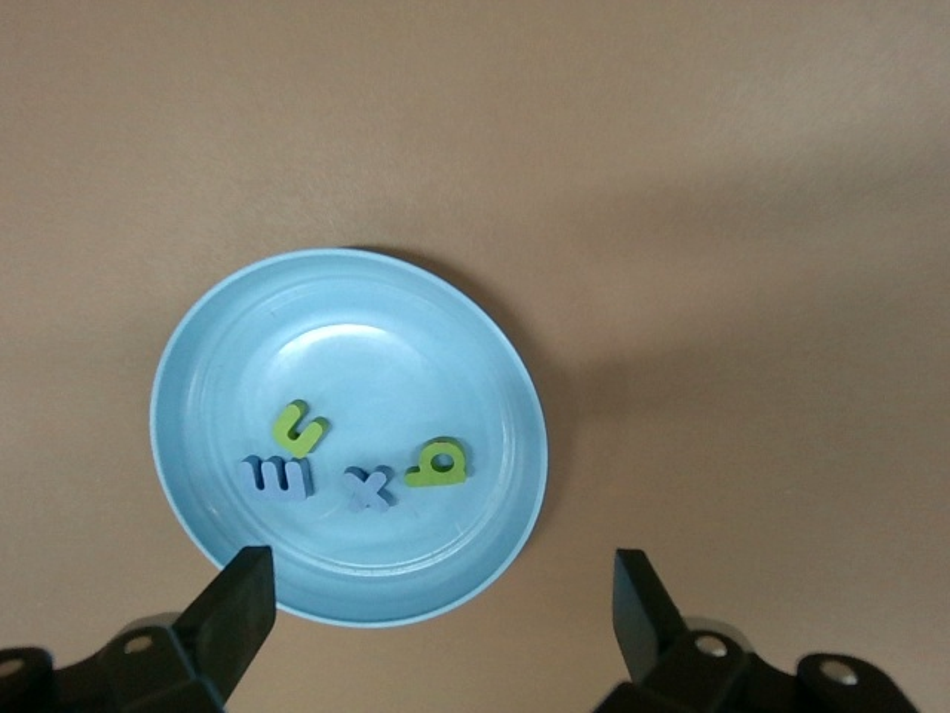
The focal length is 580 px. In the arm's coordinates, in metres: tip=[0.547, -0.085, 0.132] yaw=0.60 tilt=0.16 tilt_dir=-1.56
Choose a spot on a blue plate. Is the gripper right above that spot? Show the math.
Blue plate: at (490, 386)
Going straight down, the gripper lands at: (481, 428)
Error right in the image ≈ 0.005 m
Error up in the image ≈ 0.023 m
Image right, in the arm's axes = (cos(yaw), sin(yaw)) = (cos(0.60), sin(0.60)) = (0.825, 0.565)
Image up, in the arm's axes = (-sin(yaw), cos(yaw)) = (-0.565, 0.825)
Move = error right * image right + error up * image up = 0.005 * (0.825, 0.565) + 0.023 * (-0.565, 0.825) = (-0.009, 0.022) m
Goal = tip + move = (0.547, -0.085) + (-0.009, 0.022) = (0.538, -0.063) m
Length of the move = sqrt((-0.009)^2 + 0.022^2) = 0.024 m
Lined up (within 0.02 m)? 0.024 >= 0.02, so no
